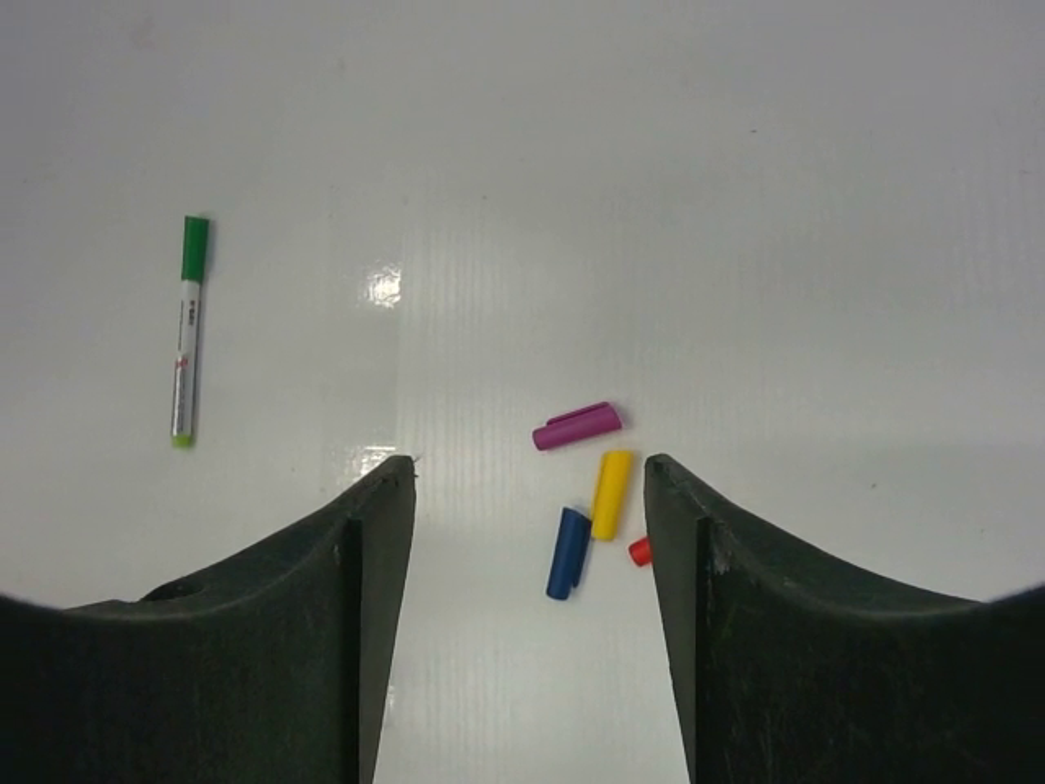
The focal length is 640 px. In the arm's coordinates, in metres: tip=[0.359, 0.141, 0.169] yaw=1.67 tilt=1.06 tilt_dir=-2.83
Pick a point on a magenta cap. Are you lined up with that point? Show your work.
Magenta cap: pixel (585, 423)
Where the gripper would land if lowered vertically: (652, 475)
Error right in the image ≈ -0.029 m
Error up in the image ≈ 0.024 m
Image right, in the arm's axes = (cos(yaw), sin(yaw)) = (cos(1.67), sin(1.67)) = (-0.099, 0.995)
Image up, in the arm's axes = (-sin(yaw), cos(yaw)) = (-0.995, -0.099)
Move = error right · image right + error up · image up = -0.029 · (-0.099, 0.995) + 0.024 · (-0.995, -0.099) = (-0.021, -0.031) m
New position = tip + move = (0.359, 0.141) + (-0.021, -0.031) = (0.338, 0.110) m
Distance to move = √((-0.021)² + (-0.031)²) = 0.037 m
Lined up (within 0.02 m)? 0.037 ≥ 0.02, so no
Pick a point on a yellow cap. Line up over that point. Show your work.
Yellow cap: pixel (614, 472)
Where the gripper would land if lowered vertically: (652, 475)
Error right in the image ≈ -0.015 m
Error up in the image ≈ 0.001 m
Image right, in the arm's axes = (cos(yaw), sin(yaw)) = (cos(1.67), sin(1.67)) = (-0.099, 0.995)
Image up, in the arm's axes = (-sin(yaw), cos(yaw)) = (-0.995, -0.099)
Move = error right · image right + error up · image up = -0.015 · (-0.099, 0.995) + 0.001 · (-0.995, -0.099) = (0.000, -0.015) m
New position = tip + move = (0.359, 0.141) + (0.000, -0.015) = (0.359, 0.126) m
Distance to move = √(0.000² + (-0.015)²) = 0.015 m
Lined up before moving (within 0.02 m)? 0.015 < 0.02, so yes
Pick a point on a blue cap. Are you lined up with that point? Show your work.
Blue cap: pixel (575, 526)
Where the gripper would land if lowered vertically: (652, 475)
Error right in the image ≈ -0.034 m
Error up in the image ≈ -0.023 m
Image right, in the arm's axes = (cos(yaw), sin(yaw)) = (cos(1.67), sin(1.67)) = (-0.099, 0.995)
Image up, in the arm's axes = (-sin(yaw), cos(yaw)) = (-0.995, -0.099)
Move = error right · image right + error up · image up = -0.034 · (-0.099, 0.995) + (-0.023) · (-0.995, -0.099) = (0.026, -0.032) m
New position = tip + move = (0.359, 0.141) + (0.026, -0.032) = (0.385, 0.109) m
Distance to move = √(0.026² + (-0.032)²) = 0.041 m
Lined up (within 0.02 m)? 0.041 ≥ 0.02, so no
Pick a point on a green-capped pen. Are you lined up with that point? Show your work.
Green-capped pen: pixel (198, 227)
Where the gripper would land if lowered vertically: (652, 475)
Error right in the image ≈ -0.267 m
Error up in the image ≈ 0.150 m
Image right, in the arm's axes = (cos(yaw), sin(yaw)) = (cos(1.67), sin(1.67)) = (-0.099, 0.995)
Image up, in the arm's axes = (-sin(yaw), cos(yaw)) = (-0.995, -0.099)
Move = error right · image right + error up · image up = -0.267 · (-0.099, 0.995) + 0.150 · (-0.995, -0.099) = (-0.123, -0.281) m
New position = tip + move = (0.359, 0.141) + (-0.123, -0.281) = (0.236, -0.140) m
Distance to move = √((-0.123)² + (-0.281)²) = 0.307 m
Lined up (within 0.02 m)? 0.307 ≥ 0.02, so no
